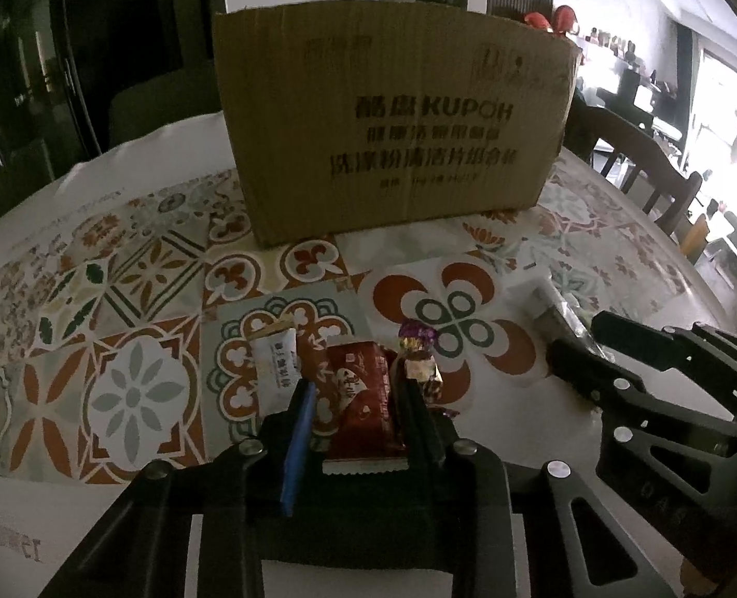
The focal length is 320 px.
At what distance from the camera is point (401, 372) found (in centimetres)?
12.8

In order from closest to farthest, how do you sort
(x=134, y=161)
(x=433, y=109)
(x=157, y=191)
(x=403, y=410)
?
(x=403, y=410) → (x=433, y=109) → (x=157, y=191) → (x=134, y=161)

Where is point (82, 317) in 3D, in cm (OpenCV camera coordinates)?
(-21.0, 1.2, 16.4)

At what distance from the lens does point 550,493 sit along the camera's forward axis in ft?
0.182

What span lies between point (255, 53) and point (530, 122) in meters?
0.174

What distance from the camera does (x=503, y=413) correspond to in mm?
134

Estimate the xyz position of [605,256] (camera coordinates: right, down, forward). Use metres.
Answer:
(0.201, -0.037, 0.214)

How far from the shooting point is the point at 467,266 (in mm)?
197

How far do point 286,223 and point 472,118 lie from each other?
132mm

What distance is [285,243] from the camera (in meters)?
0.207

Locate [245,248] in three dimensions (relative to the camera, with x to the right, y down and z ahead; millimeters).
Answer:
(-84, -34, 204)

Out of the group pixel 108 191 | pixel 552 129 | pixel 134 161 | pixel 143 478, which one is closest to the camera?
pixel 143 478

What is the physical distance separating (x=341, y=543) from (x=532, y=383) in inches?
4.60

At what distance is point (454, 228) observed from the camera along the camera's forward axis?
0.222 metres

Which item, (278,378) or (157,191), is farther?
(157,191)

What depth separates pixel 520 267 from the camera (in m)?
0.199

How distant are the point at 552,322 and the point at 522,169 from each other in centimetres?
12.1

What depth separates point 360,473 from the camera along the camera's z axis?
4.06 inches

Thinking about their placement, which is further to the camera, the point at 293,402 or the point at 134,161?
the point at 134,161

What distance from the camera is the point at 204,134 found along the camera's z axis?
0.375 metres

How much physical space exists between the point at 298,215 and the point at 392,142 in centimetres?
7.2

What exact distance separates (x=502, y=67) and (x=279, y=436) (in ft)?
0.692

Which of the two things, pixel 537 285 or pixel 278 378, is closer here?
pixel 278 378
